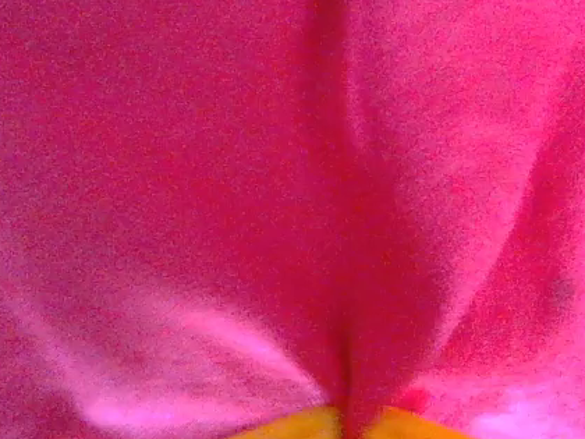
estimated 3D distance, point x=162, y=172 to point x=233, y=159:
1.1cm
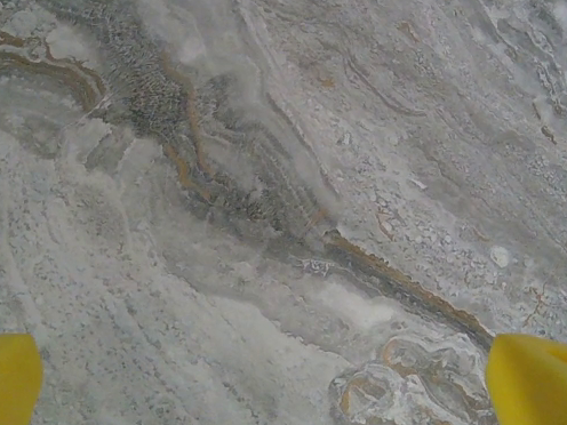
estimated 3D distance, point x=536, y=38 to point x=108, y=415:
29.9cm
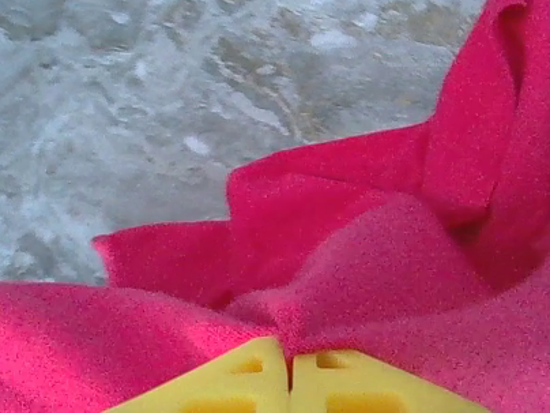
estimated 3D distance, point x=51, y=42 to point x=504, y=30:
52.8cm
